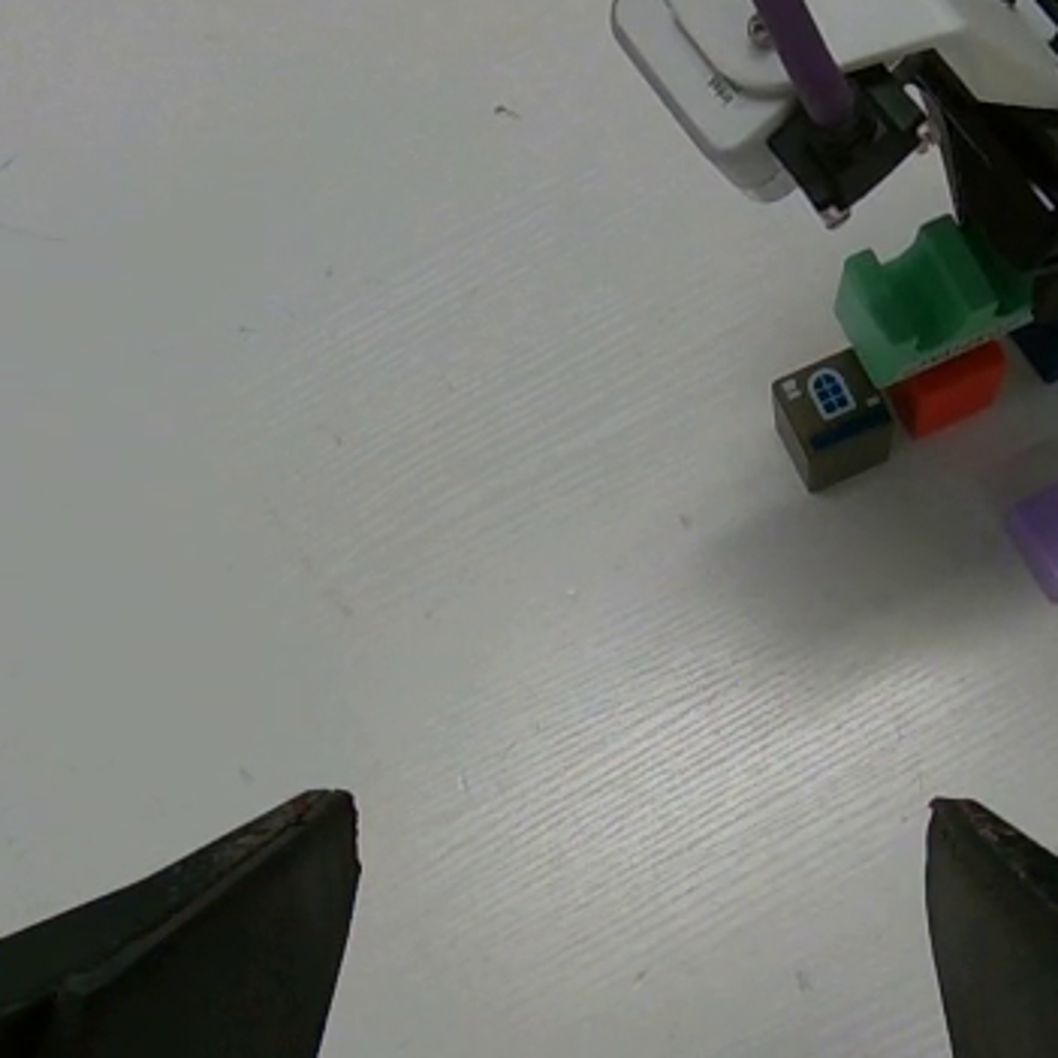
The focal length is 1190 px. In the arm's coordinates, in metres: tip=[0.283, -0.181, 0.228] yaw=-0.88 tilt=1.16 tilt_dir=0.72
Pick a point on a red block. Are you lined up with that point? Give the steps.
Red block: pixel (957, 390)
Where the gripper would land if lowered straight down: (713, 939)
Offset right in the image ≈ 0.077 m
Offset up in the image ≈ 0.164 m
Image right, in the arm's axes = (cos(yaw), sin(yaw)) = (cos(-0.88), sin(-0.88)) = (0.637, -0.771)
Image up, in the arm's axes = (-sin(yaw), cos(yaw)) = (0.771, 0.637)
Move = offset right × image right + offset up × image up = 0.077 × (0.637, -0.771) + 0.164 × (0.771, 0.637) = (0.175, 0.045) m
New position = tip + move = (0.283, -0.181) + (0.175, 0.045) = (0.458, -0.136) m
Distance to move = √(0.175² + 0.045²) = 0.181 m
Lined up (within 0.02 m)? 0.181 ≥ 0.02, so no
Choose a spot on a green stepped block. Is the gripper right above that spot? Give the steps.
Green stepped block: pixel (917, 308)
Where the gripper would land if lowered straight down: (713, 939)
Offset right in the image ≈ 0.062 m
Offset up in the image ≈ 0.171 m
Image right, in the arm's axes = (cos(yaw), sin(yaw)) = (cos(-0.88), sin(-0.88)) = (0.637, -0.771)
Image up, in the arm's axes = (-sin(yaw), cos(yaw)) = (0.771, 0.637)
Move = offset right × image right + offset up × image up = 0.062 × (0.637, -0.771) + 0.171 × (0.771, 0.637) = (0.171, 0.061) m
New position = tip + move = (0.283, -0.181) + (0.171, 0.061) = (0.454, -0.120) m
Distance to move = √(0.171² + 0.061²) = 0.182 m
Lined up (within 0.02 m)? 0.182 ≥ 0.02, so no
